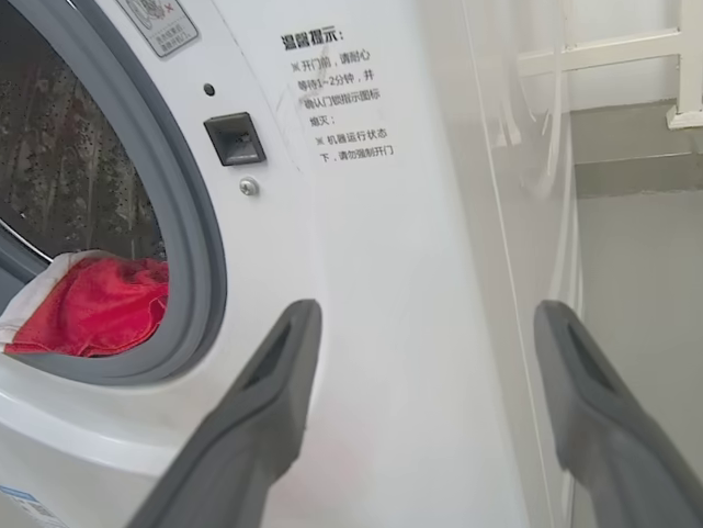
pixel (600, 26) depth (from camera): 0.847 metres
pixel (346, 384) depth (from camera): 0.272 metres
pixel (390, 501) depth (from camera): 0.320 metres
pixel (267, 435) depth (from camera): 0.078 metres
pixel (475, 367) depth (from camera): 0.233 metres
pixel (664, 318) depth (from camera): 0.680 metres
